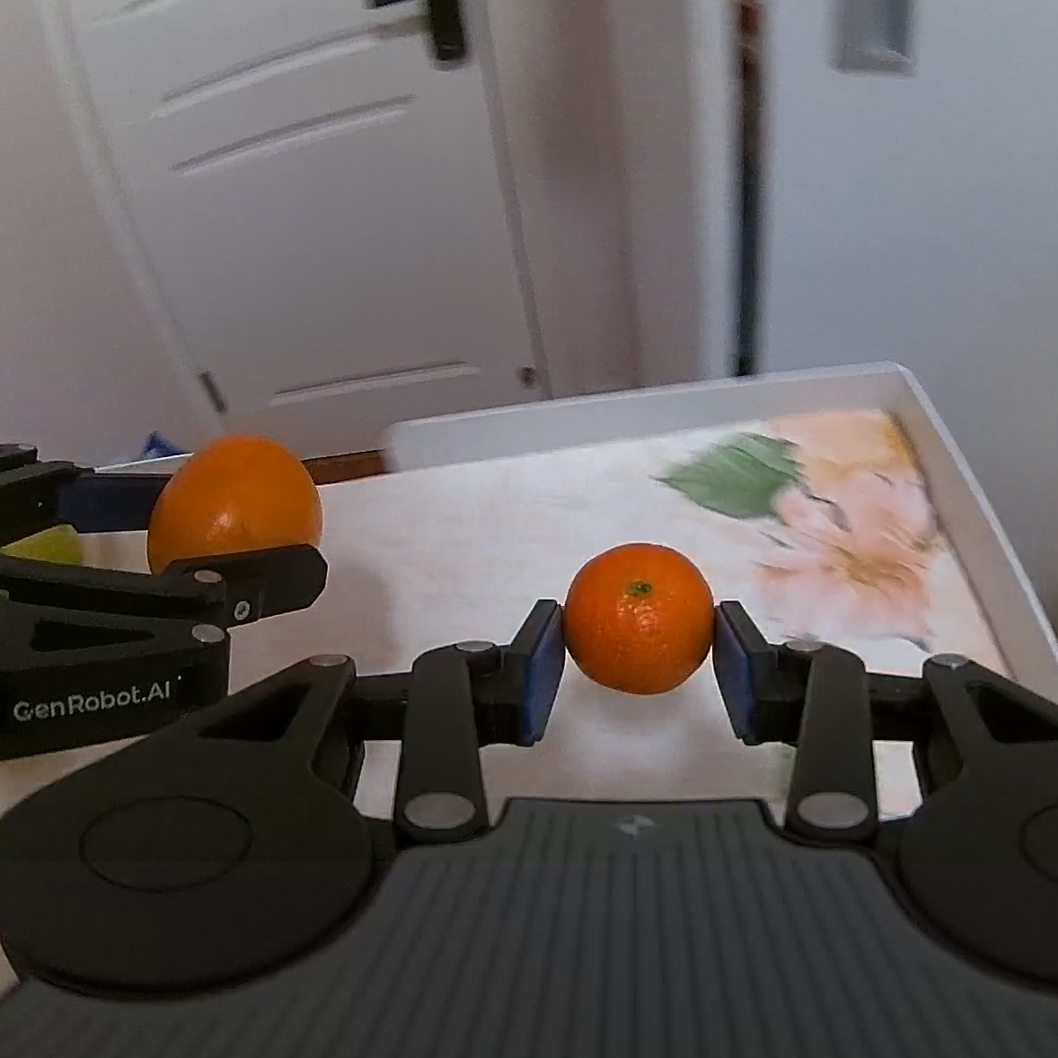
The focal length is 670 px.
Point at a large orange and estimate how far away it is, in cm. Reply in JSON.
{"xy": [636, 604], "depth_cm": 13.0}
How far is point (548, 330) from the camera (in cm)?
132.7
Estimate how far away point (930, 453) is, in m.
0.304
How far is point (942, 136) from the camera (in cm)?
31.9
